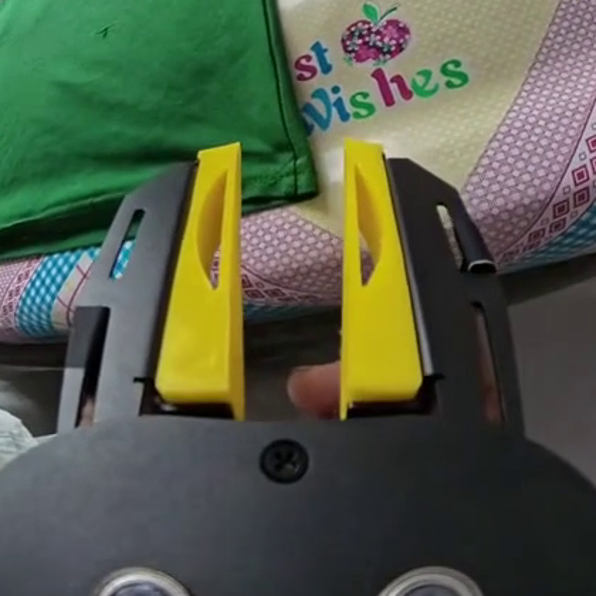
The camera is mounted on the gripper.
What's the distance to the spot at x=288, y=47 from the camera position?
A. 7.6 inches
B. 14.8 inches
A
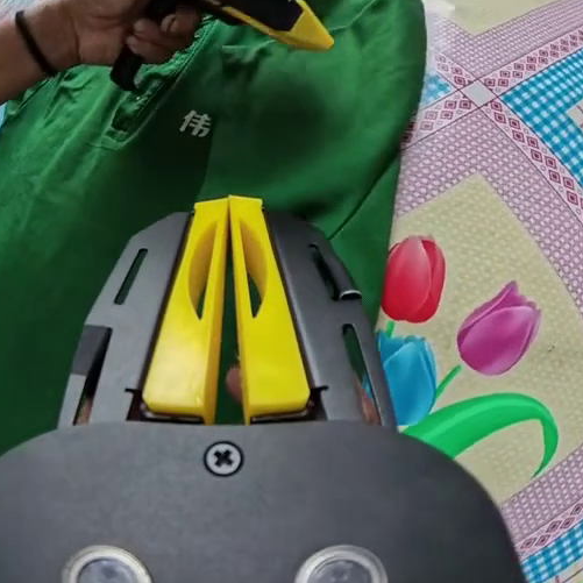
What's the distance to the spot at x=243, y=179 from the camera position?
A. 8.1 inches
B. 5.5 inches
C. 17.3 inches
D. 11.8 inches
A
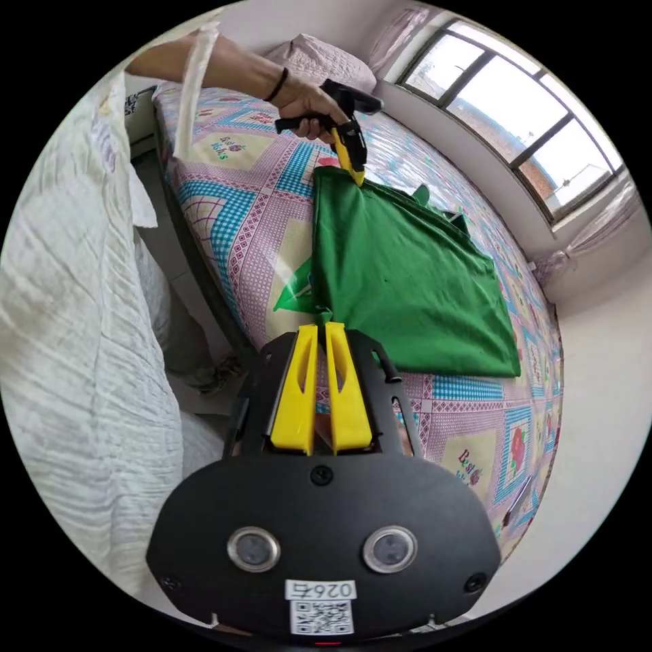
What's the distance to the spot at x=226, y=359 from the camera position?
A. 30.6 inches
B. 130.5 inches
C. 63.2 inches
A
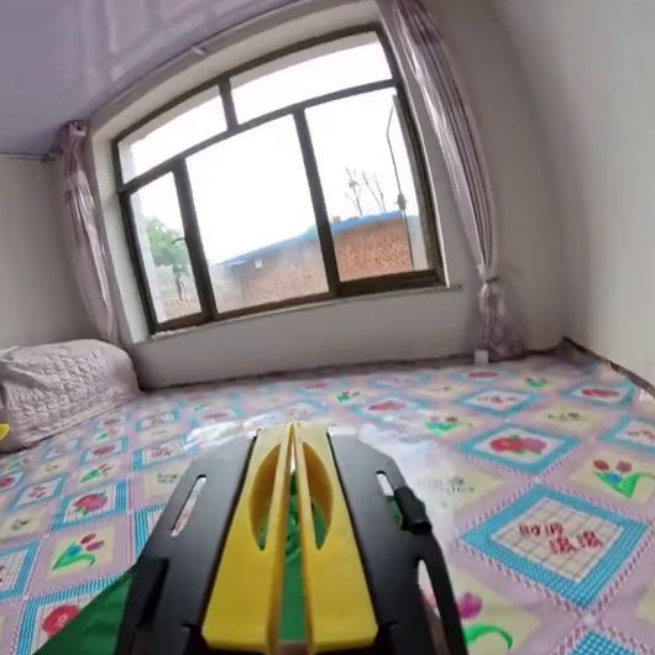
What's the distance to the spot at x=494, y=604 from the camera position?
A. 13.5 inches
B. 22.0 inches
A
